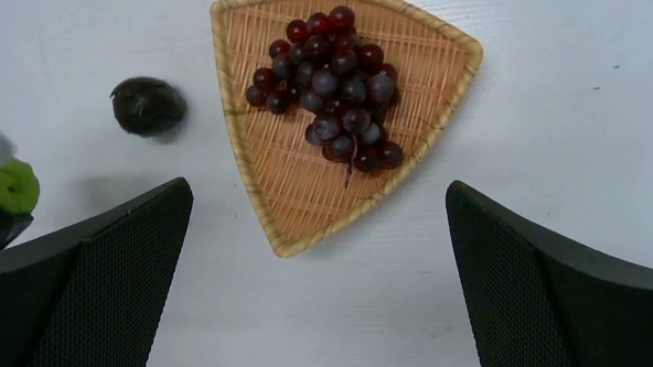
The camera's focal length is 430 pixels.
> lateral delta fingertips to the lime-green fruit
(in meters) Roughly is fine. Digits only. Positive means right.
-0.23
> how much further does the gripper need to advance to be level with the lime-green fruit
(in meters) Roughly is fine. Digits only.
0.08
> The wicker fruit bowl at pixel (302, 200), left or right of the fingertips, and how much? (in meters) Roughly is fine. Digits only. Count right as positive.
-0.02
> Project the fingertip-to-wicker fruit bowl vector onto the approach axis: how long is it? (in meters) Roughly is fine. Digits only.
0.11
